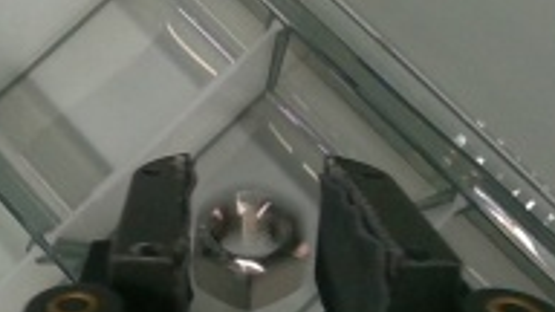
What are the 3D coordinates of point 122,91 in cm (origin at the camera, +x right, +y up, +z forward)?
(-4.1, 1.7, 16.4)

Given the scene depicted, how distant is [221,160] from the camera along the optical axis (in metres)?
0.162

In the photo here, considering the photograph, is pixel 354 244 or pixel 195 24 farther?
pixel 195 24

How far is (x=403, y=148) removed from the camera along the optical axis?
0.163 metres

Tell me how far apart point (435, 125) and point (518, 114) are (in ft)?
0.076

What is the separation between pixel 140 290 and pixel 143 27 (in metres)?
0.110

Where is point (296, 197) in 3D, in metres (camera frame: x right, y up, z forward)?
(0.004, -0.011, 0.160)

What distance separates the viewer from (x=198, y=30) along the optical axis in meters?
0.169

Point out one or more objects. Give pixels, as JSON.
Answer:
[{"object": "nut", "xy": [250, 244]}]

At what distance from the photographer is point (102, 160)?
0.160 meters

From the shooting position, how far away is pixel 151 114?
164 mm

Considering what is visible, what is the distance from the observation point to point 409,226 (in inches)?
3.25

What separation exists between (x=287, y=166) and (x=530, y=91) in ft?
0.213

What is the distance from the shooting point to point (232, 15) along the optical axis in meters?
0.170

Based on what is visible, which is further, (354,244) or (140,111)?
(140,111)

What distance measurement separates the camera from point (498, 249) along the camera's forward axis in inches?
6.45

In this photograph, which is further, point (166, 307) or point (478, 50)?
point (478, 50)

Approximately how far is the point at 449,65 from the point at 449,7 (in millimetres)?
16
